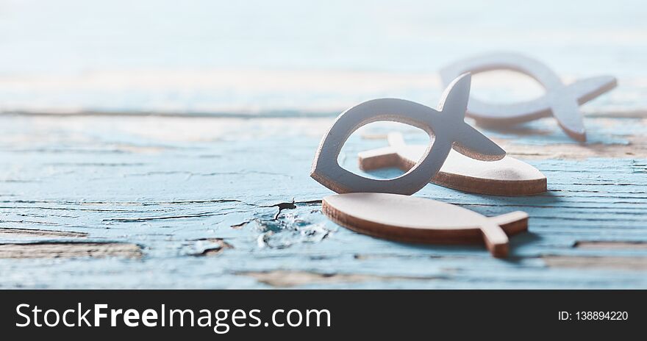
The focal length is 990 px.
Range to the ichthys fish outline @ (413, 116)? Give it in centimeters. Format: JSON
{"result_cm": 20.0}

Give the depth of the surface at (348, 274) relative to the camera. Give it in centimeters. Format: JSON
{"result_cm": 16.6}

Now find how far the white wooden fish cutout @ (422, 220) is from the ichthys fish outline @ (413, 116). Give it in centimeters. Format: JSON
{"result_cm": 3.0}

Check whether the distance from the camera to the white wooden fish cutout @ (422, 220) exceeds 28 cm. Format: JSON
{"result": false}

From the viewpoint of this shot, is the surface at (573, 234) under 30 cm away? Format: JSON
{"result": true}

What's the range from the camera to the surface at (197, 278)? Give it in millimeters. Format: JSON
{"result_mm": 165}

